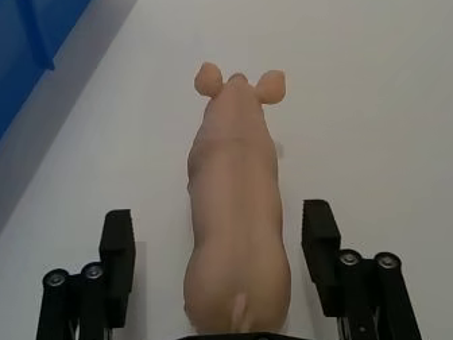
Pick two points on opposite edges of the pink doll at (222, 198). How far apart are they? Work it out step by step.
Real size ≈ 2.7 cm
Opposite edges: (190, 198), (281, 198)
Size in pixels = 281 - 190 = 91 px
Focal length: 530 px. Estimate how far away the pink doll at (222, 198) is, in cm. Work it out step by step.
Distance = focal length * real size / size in pixels = 530 * 2.7 / 91 = 15.7 cm
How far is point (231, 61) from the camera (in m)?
0.244
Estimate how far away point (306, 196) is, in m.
0.210
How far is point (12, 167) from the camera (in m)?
0.202
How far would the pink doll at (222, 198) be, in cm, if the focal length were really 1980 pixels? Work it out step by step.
Distance = focal length * real size / size in pixels = 1980 * 2.7 / 91 = 58.7 cm
